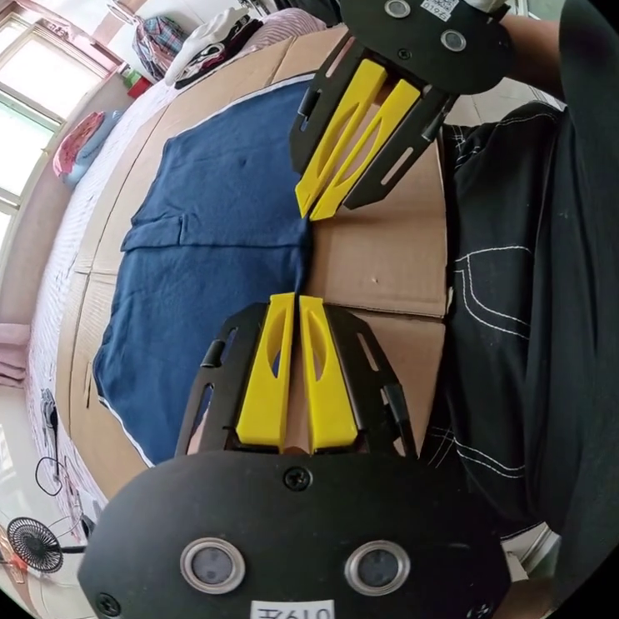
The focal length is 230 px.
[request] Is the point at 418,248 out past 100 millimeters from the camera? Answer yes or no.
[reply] yes
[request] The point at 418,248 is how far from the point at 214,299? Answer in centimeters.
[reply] approx. 32.7 centimeters
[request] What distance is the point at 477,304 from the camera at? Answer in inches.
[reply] approx. 9.2 inches
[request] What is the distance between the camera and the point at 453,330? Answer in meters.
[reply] approx. 0.266 meters
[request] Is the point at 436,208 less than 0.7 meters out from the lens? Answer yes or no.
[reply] yes
